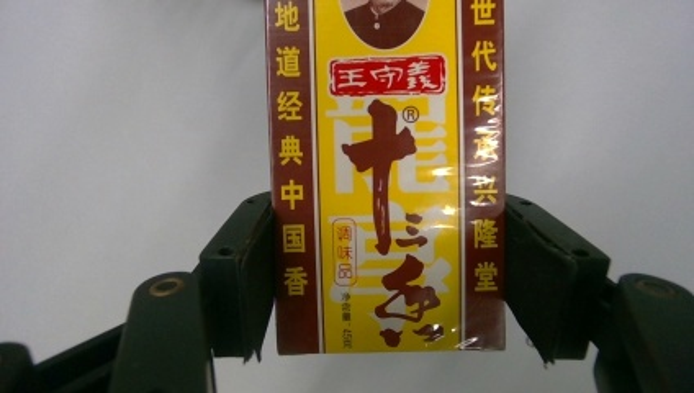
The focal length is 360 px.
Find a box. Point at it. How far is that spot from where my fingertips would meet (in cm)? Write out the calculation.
Where the fingertips would meet: pixel (377, 220), depth ≈ 11.4 cm
Box: pixel (387, 66), depth ≈ 7.9 cm
Ahead = object depth − fingertip depth = 7.9 − 11.4 = -3.5 cm
Right of the fingertips ≈ -0.1 cm
Down from the fingertips ≈ -3.6 cm
Straight-line distance = √(ahead² + right² + down²) = √((-3.5)² + (-0.1)² + (-3.6)²) = 5.0 cm
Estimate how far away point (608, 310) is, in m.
0.06
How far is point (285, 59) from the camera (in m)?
0.08
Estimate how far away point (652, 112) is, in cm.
14.5
